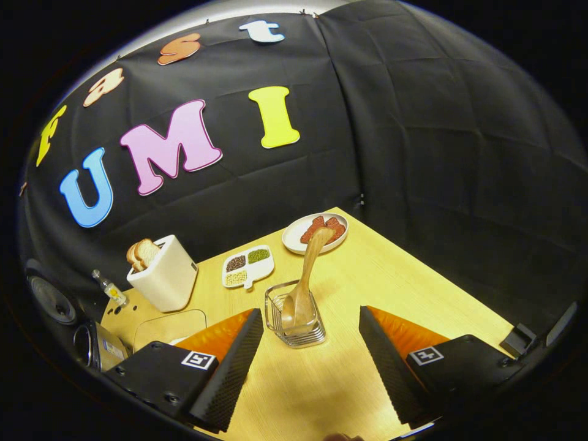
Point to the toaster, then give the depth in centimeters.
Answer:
(165, 278), 40.9 centimeters

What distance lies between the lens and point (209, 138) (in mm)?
627

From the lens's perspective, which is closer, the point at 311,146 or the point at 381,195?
the point at 311,146

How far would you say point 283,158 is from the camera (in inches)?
30.37

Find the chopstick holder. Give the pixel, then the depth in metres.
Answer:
(294, 318), 0.266 metres

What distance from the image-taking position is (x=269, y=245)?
0.632m

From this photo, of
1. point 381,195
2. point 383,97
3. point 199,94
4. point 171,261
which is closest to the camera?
point 171,261

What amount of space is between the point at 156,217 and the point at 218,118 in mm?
489

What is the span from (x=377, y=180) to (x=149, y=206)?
3.326 feet

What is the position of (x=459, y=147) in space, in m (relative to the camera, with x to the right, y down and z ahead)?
(0.572, -0.301, 0.453)

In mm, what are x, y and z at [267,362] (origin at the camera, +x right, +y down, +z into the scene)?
(-54, 288, 261)

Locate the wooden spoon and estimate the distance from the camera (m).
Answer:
(302,288), 0.289 m

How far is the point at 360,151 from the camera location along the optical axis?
2.880 feet

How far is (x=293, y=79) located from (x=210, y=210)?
28.70 inches

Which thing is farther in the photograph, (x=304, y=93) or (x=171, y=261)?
(x=304, y=93)

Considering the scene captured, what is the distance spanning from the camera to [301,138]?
77.0 cm

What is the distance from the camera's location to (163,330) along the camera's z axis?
36.5cm

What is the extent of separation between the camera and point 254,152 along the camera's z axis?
28.25 inches

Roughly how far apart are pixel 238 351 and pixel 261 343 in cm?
29.4

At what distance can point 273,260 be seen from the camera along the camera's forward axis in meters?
0.532
